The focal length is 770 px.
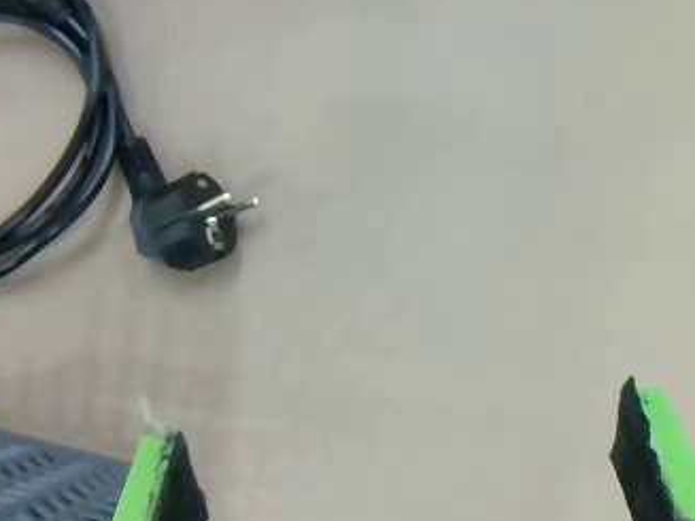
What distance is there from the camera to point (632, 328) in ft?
1.015

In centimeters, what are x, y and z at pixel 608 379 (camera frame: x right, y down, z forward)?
(11.0, 5.1, 31.0)

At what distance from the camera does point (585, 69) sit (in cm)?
31.3

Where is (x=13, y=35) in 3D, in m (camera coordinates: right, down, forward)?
(-0.167, -0.109, 0.347)

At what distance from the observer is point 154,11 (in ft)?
1.107

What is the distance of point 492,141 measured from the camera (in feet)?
1.043

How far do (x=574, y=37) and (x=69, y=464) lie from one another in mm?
286

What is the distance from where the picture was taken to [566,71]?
0.314 metres

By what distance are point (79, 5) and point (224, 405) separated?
192 mm

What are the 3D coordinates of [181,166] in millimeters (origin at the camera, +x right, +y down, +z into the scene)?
(-74, -41, 335)

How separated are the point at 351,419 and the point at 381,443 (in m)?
0.016

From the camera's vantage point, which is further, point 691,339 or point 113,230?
point 113,230

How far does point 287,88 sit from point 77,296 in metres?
0.134

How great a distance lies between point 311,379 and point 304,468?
40mm

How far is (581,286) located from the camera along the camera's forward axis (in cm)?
31.2

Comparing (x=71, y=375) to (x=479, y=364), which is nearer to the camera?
(x=479, y=364)

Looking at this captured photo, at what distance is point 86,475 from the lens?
304mm

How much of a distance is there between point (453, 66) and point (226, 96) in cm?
10.0

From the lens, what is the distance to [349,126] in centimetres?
32.5

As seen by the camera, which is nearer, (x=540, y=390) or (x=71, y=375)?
(x=540, y=390)

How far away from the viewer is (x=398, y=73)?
323 mm
